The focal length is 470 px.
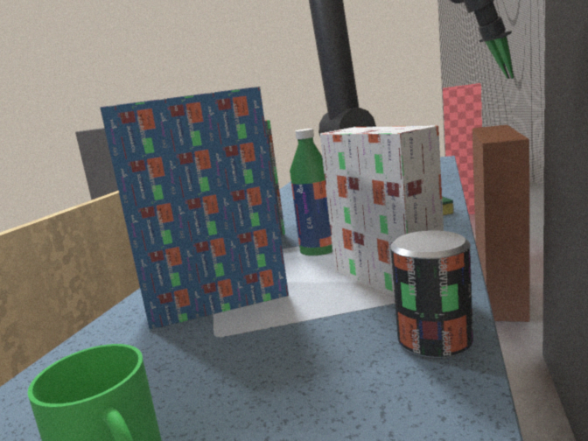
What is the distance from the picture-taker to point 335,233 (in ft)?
2.242

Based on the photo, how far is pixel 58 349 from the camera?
572 millimetres

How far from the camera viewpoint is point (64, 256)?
35.41 inches

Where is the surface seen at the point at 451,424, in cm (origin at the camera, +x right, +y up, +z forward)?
(12.3, -15.9, 36.9)

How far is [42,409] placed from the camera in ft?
1.022

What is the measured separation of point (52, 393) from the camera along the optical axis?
0.361 meters

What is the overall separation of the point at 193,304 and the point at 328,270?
0.218m

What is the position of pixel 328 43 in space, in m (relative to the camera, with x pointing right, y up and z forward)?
(0.074, 0.381, 1.007)

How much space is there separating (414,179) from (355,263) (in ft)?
0.543

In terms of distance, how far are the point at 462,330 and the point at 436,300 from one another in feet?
0.142

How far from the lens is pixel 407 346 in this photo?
469 mm

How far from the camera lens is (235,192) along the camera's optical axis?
23.26 inches

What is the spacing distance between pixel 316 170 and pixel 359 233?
0.166 metres

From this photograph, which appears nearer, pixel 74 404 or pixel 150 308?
pixel 74 404

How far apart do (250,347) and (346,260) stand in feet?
0.705

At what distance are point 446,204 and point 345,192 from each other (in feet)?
1.209

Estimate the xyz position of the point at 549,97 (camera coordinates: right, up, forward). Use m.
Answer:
(0.768, 0.369, 1.429)

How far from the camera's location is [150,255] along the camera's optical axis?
57.4 cm

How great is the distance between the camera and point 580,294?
3.957ft
